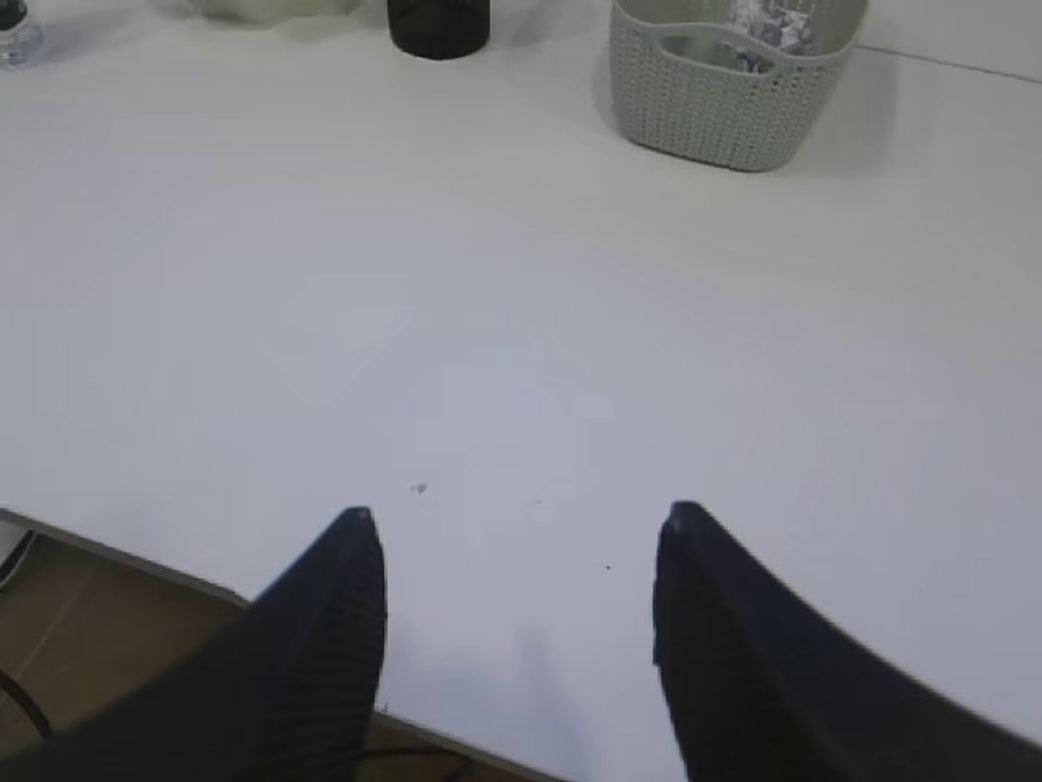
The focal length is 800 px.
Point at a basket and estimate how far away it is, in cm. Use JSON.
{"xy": [725, 96], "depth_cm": 49.5}
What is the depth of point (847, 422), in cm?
41.2
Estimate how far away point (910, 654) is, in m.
0.338
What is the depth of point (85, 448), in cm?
38.8
